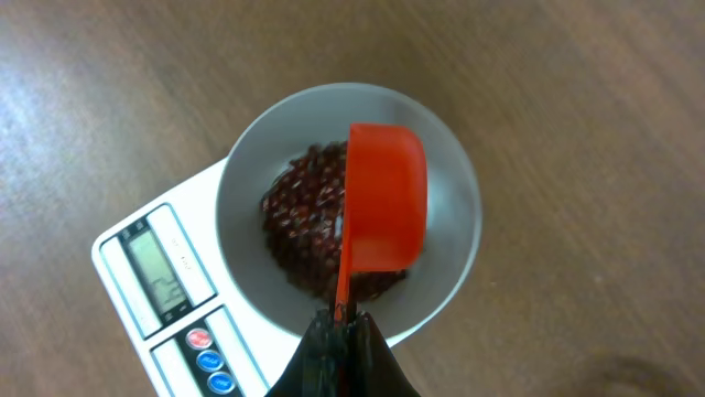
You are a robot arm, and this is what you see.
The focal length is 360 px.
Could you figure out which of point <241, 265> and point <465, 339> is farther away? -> point <465, 339>
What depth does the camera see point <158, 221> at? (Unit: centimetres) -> 22.5
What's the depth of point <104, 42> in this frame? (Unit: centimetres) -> 26.8
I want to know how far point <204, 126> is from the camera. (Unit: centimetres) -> 25.8
